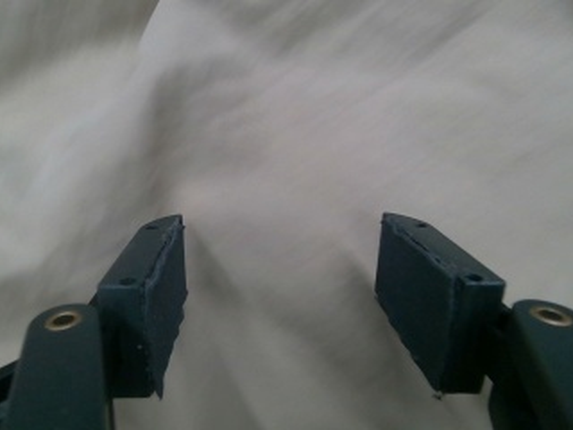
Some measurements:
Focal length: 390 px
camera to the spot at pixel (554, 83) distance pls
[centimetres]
17.7 cm
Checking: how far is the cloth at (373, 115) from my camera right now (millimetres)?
158 mm
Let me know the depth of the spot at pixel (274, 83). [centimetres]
16.1 cm
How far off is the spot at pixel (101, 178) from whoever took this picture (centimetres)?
13.7 cm
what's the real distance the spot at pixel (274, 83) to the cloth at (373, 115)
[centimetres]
4.2 cm
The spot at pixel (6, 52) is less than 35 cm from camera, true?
Yep
